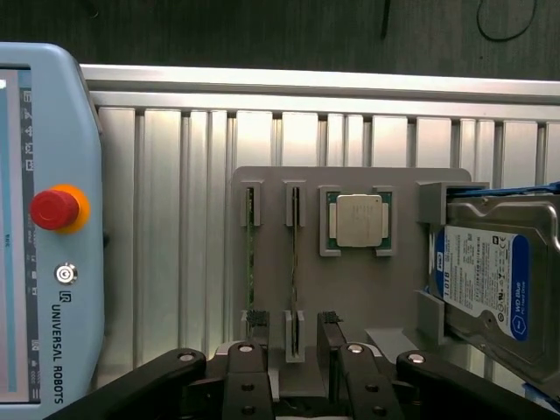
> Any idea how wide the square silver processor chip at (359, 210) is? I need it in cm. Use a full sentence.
The estimated width of the square silver processor chip at (359, 210) is 4 centimetres.
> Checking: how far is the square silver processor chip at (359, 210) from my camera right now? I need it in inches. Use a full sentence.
Seen from the camera, the square silver processor chip at (359, 210) lies at a depth of 11 inches.
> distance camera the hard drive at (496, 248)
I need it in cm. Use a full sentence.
The hard drive at (496, 248) is at a depth of 21 centimetres.
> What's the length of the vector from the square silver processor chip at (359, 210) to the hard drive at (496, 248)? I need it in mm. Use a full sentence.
The segment joining the square silver processor chip at (359, 210) and the hard drive at (496, 248) has a length of 104 millimetres.
